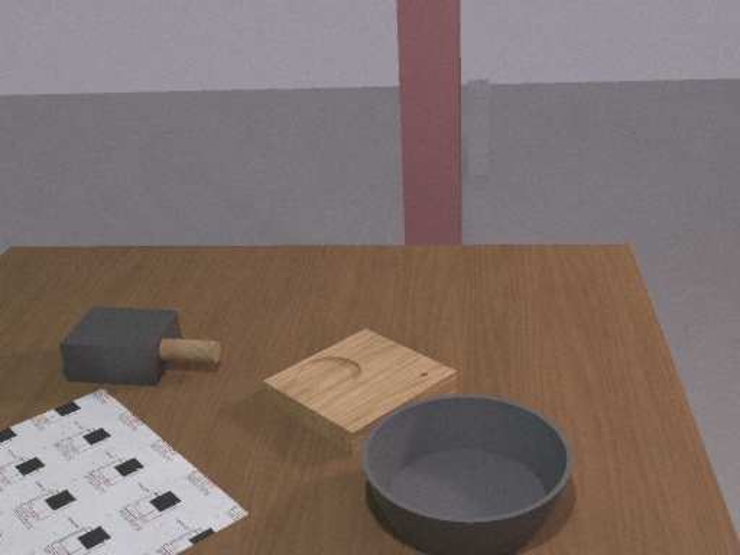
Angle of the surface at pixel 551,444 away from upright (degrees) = 16
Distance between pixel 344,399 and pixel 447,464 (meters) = 0.095
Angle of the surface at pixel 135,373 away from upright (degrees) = 0
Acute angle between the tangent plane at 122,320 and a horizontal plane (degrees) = 0
